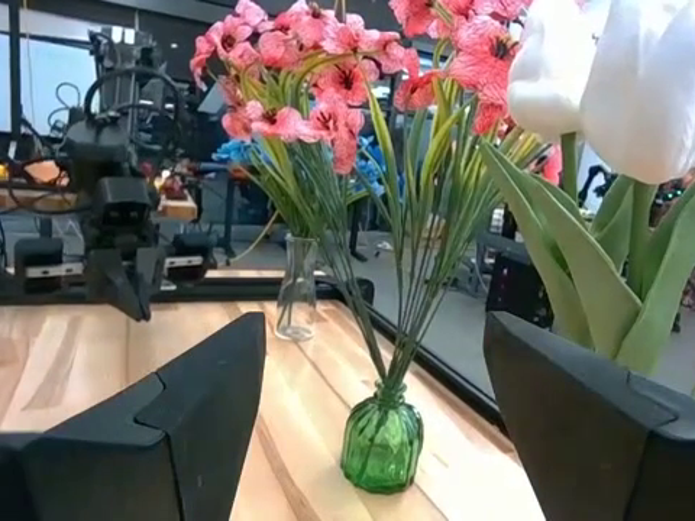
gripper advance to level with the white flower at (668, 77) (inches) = 0.6
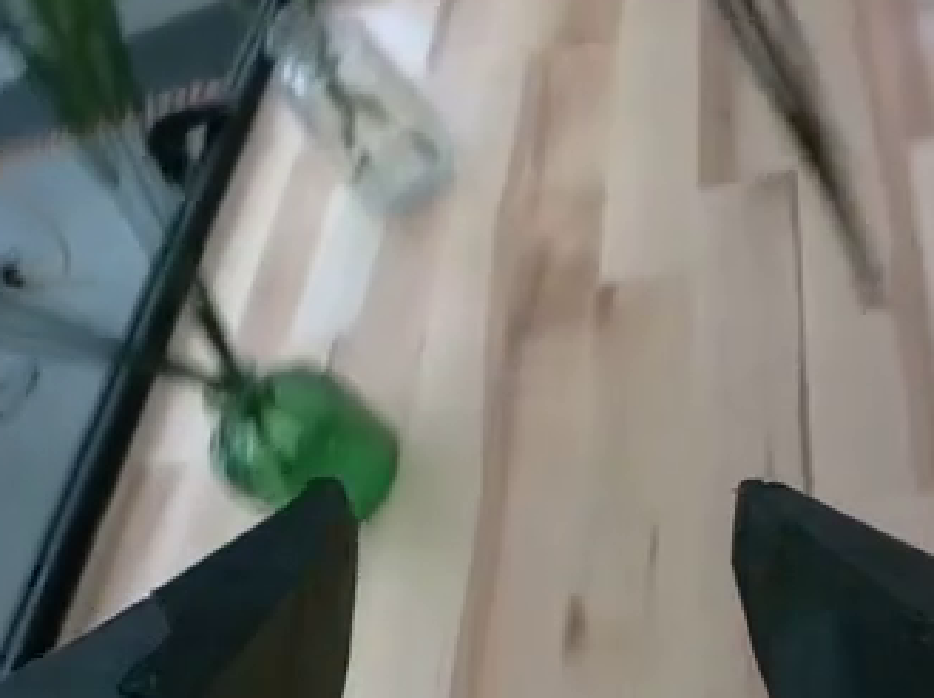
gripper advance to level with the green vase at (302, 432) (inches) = 9.9
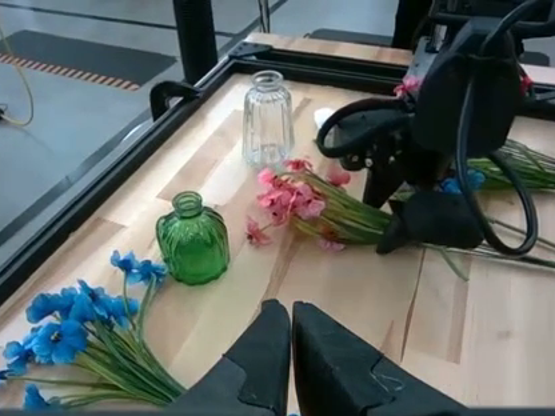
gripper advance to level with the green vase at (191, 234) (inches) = 10.8
